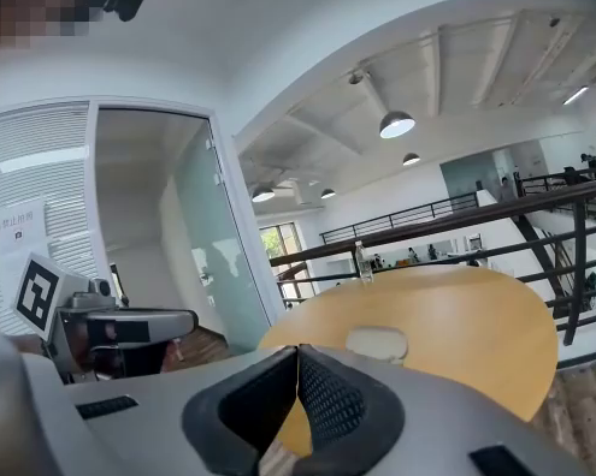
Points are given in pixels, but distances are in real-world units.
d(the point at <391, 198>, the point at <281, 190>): 4.19 meters
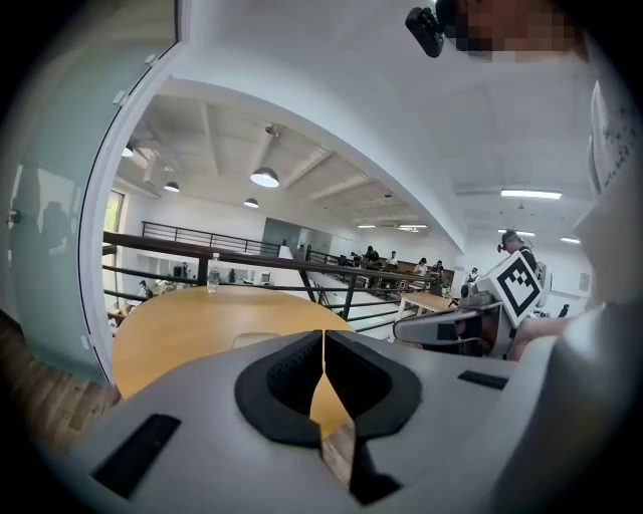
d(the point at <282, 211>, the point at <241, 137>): 3.77 meters
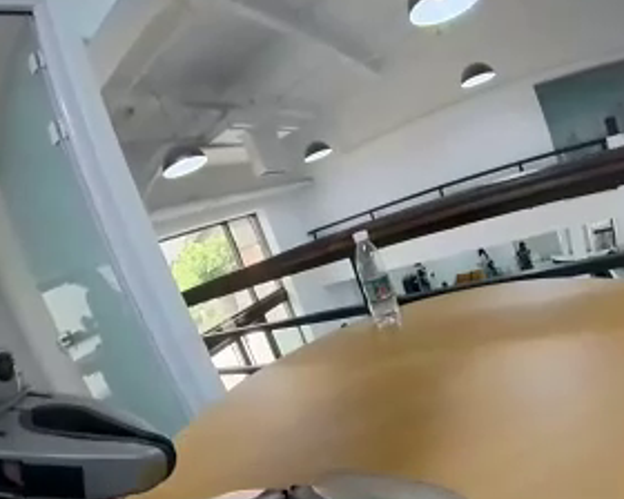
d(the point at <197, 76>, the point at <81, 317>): 3.70 meters
